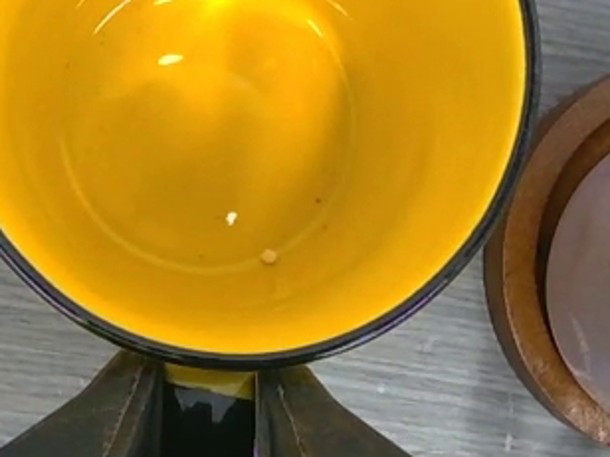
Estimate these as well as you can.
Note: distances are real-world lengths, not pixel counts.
**Point [345, 244] and point [121, 325]: distance?**
The vector from point [345, 244] to point [121, 325] has a length of 1.7 in.

**Looking at this photo, what's the depth of point [121, 325]?**
In this image, the depth of point [121, 325] is roughly 4.1 in.

**Point [601, 222] vs point [430, 111], which is nearer the lens?**
In the comparison between point [601, 222] and point [430, 111], the closer to the camera is point [430, 111].

